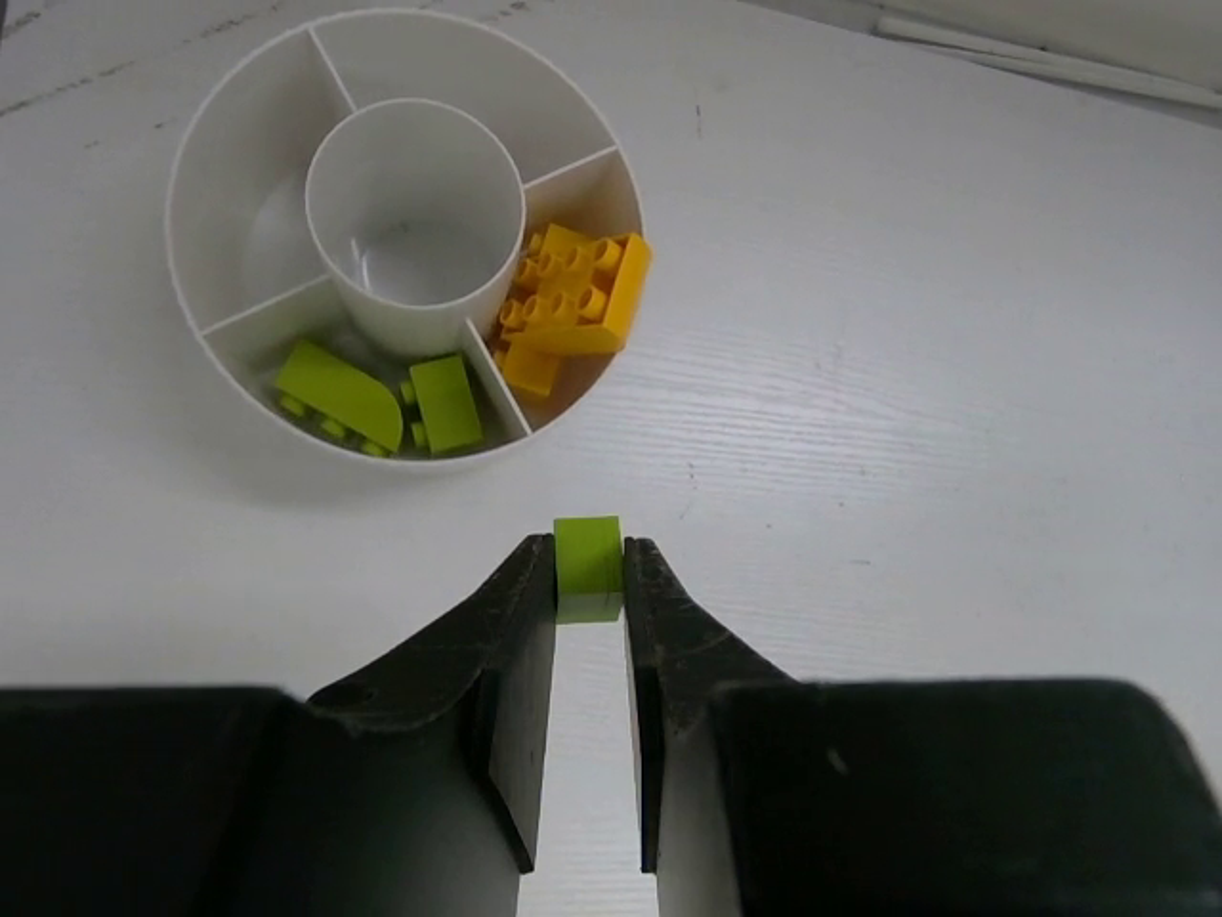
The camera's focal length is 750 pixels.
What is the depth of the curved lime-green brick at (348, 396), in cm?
25.6
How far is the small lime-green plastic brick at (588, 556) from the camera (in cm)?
15.3
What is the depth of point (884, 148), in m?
0.38
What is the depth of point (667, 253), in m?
0.35
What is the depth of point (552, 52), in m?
0.35
